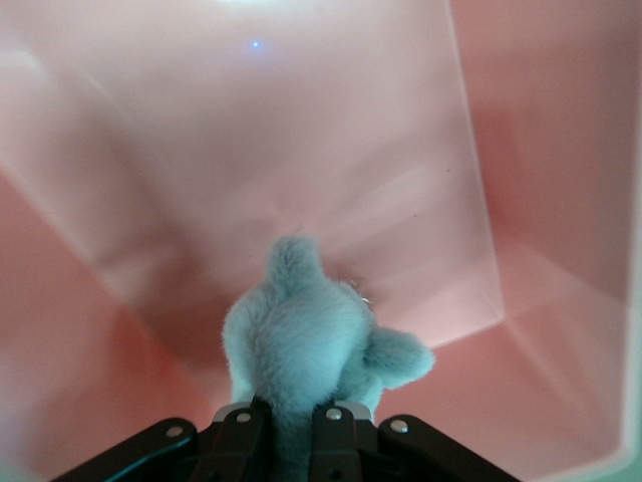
- Need depth of the surface at (86, 87) from the camera. Report lengths in mm.
- about 166 mm
- how far away is the pink bin near (563, 200) from the camera in this shot
Report lengths in mm.
- about 156 mm
- Of the surface at (434, 271) and the surface at (125, 113), which sits deeper in the scene?
- the surface at (434, 271)
